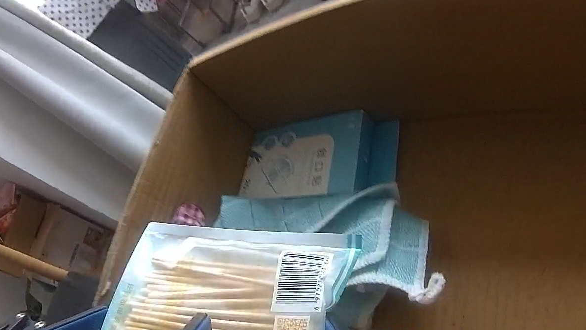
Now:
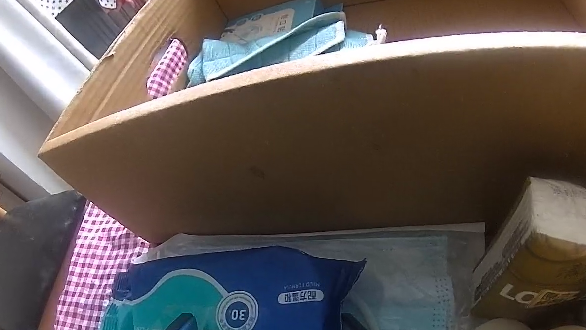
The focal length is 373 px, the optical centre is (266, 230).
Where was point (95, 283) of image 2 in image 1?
out of view
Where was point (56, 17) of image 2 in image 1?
[94, 36]
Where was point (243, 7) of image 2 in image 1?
[269, 118]
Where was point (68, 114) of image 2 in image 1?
out of view
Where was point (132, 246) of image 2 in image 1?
out of view
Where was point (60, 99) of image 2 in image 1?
[108, 128]
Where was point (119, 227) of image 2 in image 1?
out of view
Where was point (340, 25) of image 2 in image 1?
[390, 220]
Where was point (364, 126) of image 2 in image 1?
out of view
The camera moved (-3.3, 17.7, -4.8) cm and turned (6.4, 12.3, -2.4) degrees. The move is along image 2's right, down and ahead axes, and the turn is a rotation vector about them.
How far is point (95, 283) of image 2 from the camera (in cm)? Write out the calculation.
Match in image 1: out of view, so can't triangulate
Depth by eye ≈ 27.1 cm
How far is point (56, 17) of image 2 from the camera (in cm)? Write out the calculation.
Match in image 1: (94, 36)
Lens distortion: too large to triangulate
Depth by eye ≈ 101.1 cm
